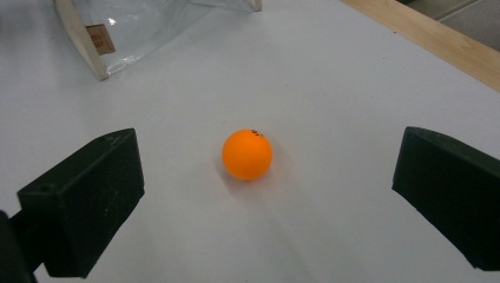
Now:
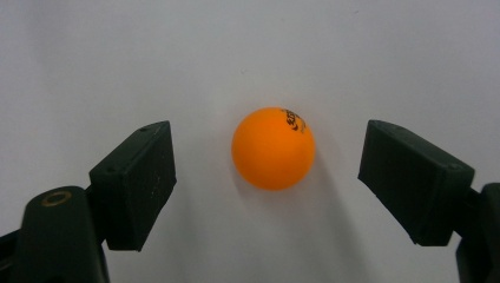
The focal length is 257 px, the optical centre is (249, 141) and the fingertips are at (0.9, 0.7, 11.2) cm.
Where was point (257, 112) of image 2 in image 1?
[236, 132]
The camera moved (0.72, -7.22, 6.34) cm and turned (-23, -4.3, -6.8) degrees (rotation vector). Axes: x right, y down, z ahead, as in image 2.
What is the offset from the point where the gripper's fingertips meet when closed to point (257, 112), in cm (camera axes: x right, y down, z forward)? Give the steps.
Same point in image 1: (236, 132)
Lens distortion: small
Without the rotation = (236, 132) rotated by (23, 4.3, 6.8) degrees = (263, 21)
Shift in y = 21 − 112 = -91 px
Pixels from centre = 21 − 141 = -120 px
Depth = (focal length × move down − pixels from centre × move ahead) / shift = (257 × (-7.22) − (-120) × 6.34) / (-91) = (-1855.54 − (-760.8)) / (-91) = -1094.74 / (-91) = 12.0 cm
Right of the camera = (x − centre x) × depth / focal length = (257 − 249) × 12.0 / 257 = 0.4 cm
Down from the camera = (y − centre y) × depth / focal length = (112 − 141) × 12.0 / 257 = -1.4 cm
From the fingertips = (right, down, depth) − fingertips = (0.4, -1.4, 12.0) − (0.9, 0.7, 11.2) = (-0.5, -2.1, 0.8) cm
Would the fingertips close on that exact spot? maybe
